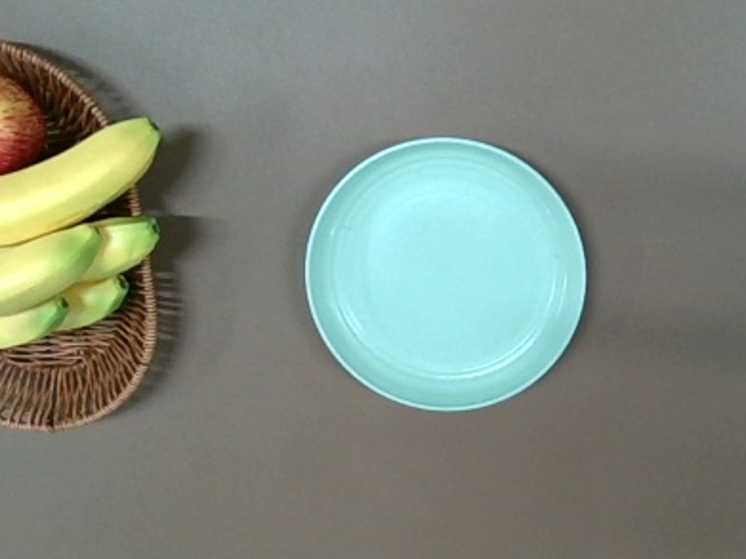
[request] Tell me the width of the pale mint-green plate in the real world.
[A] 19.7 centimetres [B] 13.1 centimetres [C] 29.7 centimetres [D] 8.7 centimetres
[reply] A
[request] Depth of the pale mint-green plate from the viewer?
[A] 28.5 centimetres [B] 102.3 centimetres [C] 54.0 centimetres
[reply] C
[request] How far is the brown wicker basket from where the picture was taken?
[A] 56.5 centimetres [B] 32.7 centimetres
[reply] A
